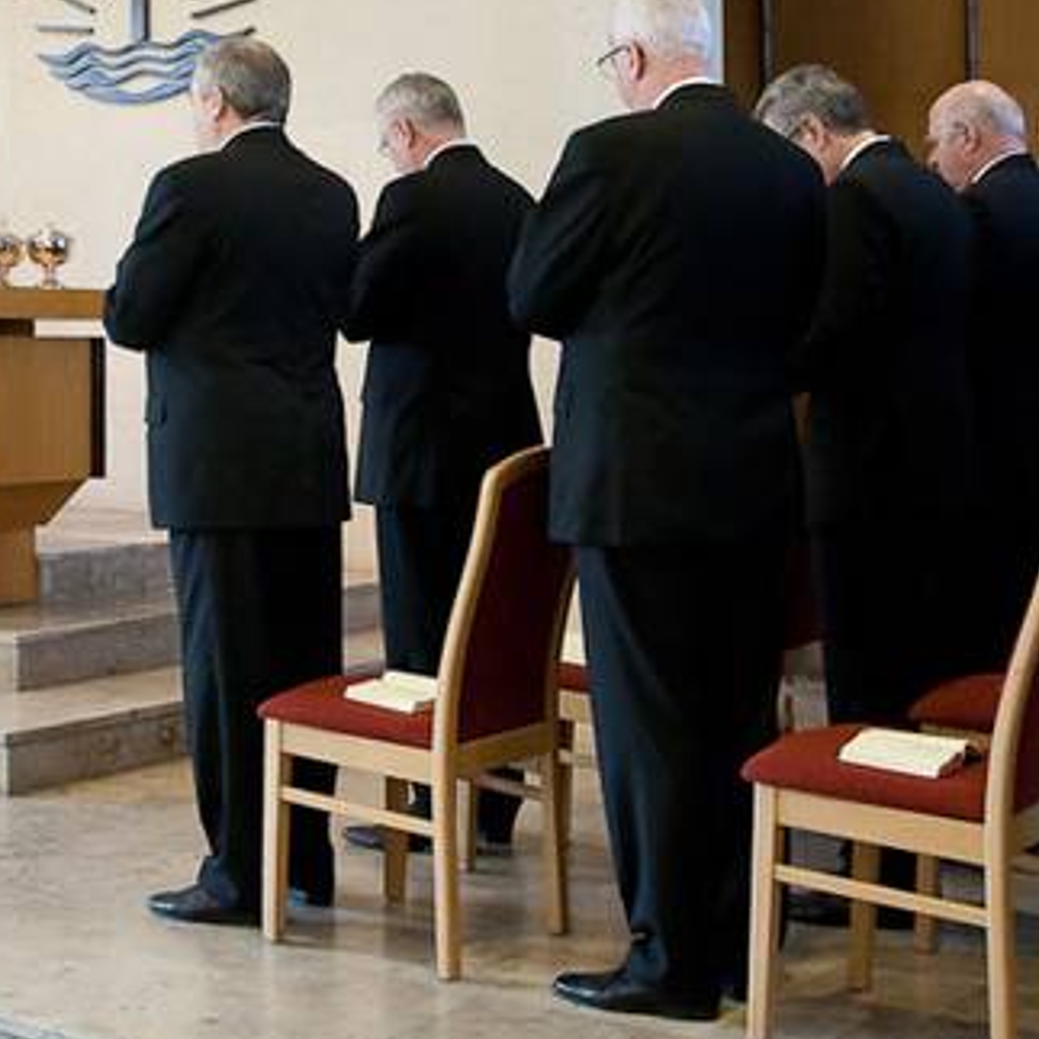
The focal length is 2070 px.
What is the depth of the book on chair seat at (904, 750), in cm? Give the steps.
Edge pixels: (841, 746), (965, 760)
True size ≈ 17.6 cm
Size in pixels = √((965 − 841)² + (760 − 746)²) = 125 px
Distance = focal length × true size ÷ size in pixels = 2070 × 17.6 ÷ 125 = 291.5 cm
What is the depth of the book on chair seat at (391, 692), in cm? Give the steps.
Edge pixels: (346, 684), (435, 701)
True size ≈ 15.1 cm
Size in pixels = √((435 − 346)² + (701 − 684)²) = 91 px
Distance = focal length × true size ÷ size in pixels = 2070 × 15.1 ÷ 91 = 343.5 cm
